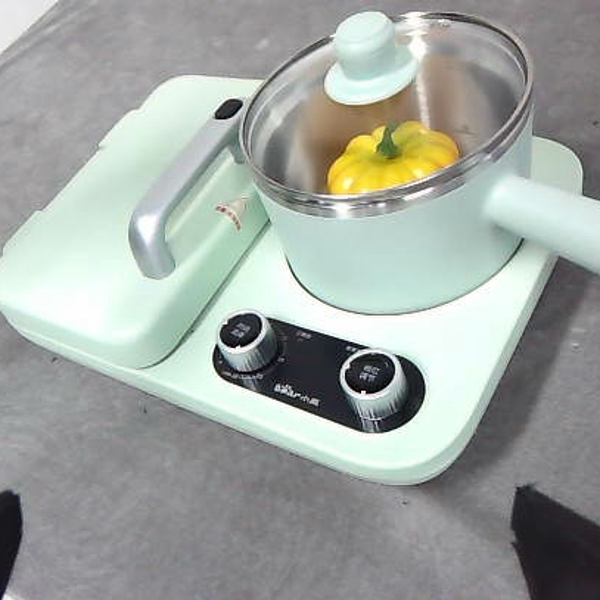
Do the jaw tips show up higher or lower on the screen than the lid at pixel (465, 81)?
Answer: In the 2D image, the jaw tips appear lower than the lid at pixel (465, 81).
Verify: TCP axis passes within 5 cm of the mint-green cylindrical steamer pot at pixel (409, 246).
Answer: nope
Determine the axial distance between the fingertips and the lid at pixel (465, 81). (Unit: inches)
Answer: Roughly 11.9 in.
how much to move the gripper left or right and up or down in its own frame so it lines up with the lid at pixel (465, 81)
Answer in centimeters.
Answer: To line the gripper up with the lid at pixel (465, 81) in its own frame, it should move 11.2 cm to the right and 7.8 cm up.
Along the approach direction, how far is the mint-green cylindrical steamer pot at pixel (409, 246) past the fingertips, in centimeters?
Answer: The mint-green cylindrical steamer pot at pixel (409, 246) is 23.2 cm ahead.
